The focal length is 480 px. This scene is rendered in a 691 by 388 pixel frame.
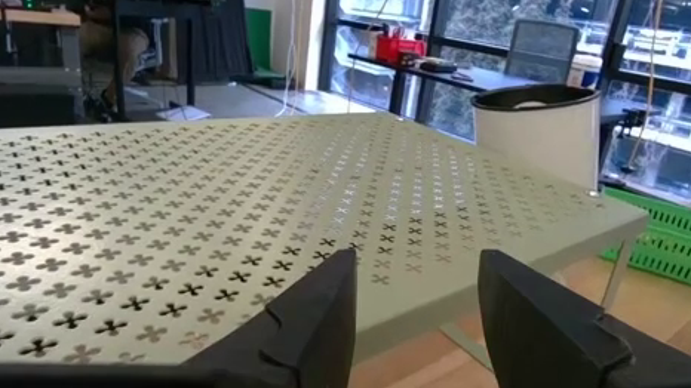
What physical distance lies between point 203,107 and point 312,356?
391.4cm

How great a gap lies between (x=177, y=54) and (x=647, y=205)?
3.643m

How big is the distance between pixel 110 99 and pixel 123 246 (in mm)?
3599

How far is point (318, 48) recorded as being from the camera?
5008mm

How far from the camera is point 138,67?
138.06 inches

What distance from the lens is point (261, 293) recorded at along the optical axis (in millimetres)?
150

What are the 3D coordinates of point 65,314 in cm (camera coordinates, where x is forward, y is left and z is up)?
(13.0, 7.3, -3.2)

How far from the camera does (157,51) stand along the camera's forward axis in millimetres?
3610

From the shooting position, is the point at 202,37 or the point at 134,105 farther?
the point at 202,37

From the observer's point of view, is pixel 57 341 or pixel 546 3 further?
pixel 546 3

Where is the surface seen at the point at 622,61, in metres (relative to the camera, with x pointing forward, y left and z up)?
(3.043, -1.828, 0.876)

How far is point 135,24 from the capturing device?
335.0 cm

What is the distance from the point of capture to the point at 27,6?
8.144ft

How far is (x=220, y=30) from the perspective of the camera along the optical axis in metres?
4.763

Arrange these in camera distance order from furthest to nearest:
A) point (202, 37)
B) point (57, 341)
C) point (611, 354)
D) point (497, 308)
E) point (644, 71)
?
1. point (202, 37)
2. point (644, 71)
3. point (57, 341)
4. point (497, 308)
5. point (611, 354)

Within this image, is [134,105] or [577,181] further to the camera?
[134,105]

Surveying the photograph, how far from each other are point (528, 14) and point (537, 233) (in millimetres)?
3666

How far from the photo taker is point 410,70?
2486 mm

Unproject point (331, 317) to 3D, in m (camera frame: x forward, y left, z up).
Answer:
(0.076, 0.002, -0.019)

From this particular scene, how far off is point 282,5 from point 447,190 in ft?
17.294

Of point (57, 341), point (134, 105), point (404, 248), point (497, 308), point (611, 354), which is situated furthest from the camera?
point (134, 105)

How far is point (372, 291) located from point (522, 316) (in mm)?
83

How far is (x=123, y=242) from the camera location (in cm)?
16.6
